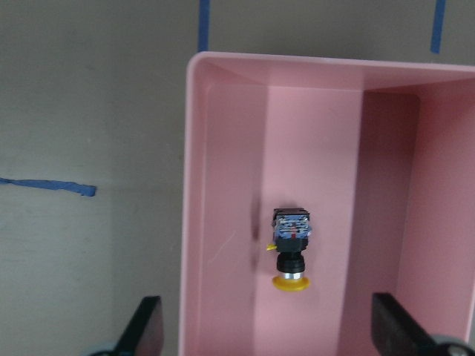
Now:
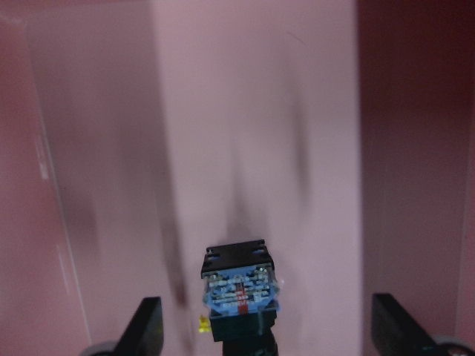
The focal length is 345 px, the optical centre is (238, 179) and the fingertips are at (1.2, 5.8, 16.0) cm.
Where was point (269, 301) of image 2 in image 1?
[306, 234]
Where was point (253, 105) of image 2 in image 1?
[308, 141]
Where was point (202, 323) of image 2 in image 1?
[269, 245]
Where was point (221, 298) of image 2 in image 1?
[284, 229]
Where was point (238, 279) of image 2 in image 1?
[293, 221]
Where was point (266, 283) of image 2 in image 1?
[307, 224]
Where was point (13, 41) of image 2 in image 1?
[204, 97]
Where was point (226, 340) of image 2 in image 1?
[282, 251]
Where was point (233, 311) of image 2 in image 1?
[288, 236]
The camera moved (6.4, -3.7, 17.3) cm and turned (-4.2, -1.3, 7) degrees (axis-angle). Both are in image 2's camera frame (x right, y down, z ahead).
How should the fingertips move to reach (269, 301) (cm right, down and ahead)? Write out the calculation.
In image 1: (306, 234)
Lens distortion: small
Without the rotation = (306, 234) rotated by (4.2, 1.3, -7) degrees = (318, 199)
Shift in y = 199 − 301 = -102 px
Pixels from centre = 199 − 179 = 20 px
Depth = (focal length × move down − pixels from centre × move ahead) ÷ shift = (345 × (-3.7) − 20 × 17.3) ÷ (-102) = (-1276.5 − 346) ÷ (-102) = -1622.5 ÷ (-102) = 15.9 cm
Right of the camera = (x − centre x) × depth ÷ focal length = (269 − 238) × 15.9 ÷ 345 = 1.4 cm
Down from the camera = (y − centre y) × depth ÷ focal length = (301 − 179) × 15.9 ÷ 345 = 5.6 cm
From the fingertips = (right, down, depth) − fingertips = (1.4, 5.6, 15.9) − (1.2, 5.8, 16.0) = (0.2, -0.2, -0.1) cm
Is that point where the fingertips would close? yes
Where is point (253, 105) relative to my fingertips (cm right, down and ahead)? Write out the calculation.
In image 1: (308, 141)
Lens distortion: small
Without the rotation = (308, 141) rotated by (4.2, 1.3, -7) degrees = (310, 106)
Shift in x = 310 − 253 = 57 px
Pixels from centre = 310 − 238 = 72 px
Depth = (focal length × move right − pixels from centre × move ahead) ÷ shift = (345 × 6.4 − 72 × 17.3) ÷ 57 = (2208 − 1245.6) ÷ 57 = 962.4 ÷ 57 = 16.9 cm
Right of the camera = (x − centre x) × depth ÷ focal length = (253 − 238) × 16.9 ÷ 345 = 0.7 cm
Down from the camera = (y − centre y) × depth ÷ focal length = (105 − 179) × 16.9 ÷ 345 = -3.6 cm
From the fingertips = (right, down, depth) − fingertips = (0.7, -3.6, 16.9) − (1.2, 5.8, 16.0) = (-0.5, -9.4, 0.9) cm
Is that point where the fingertips would close? no
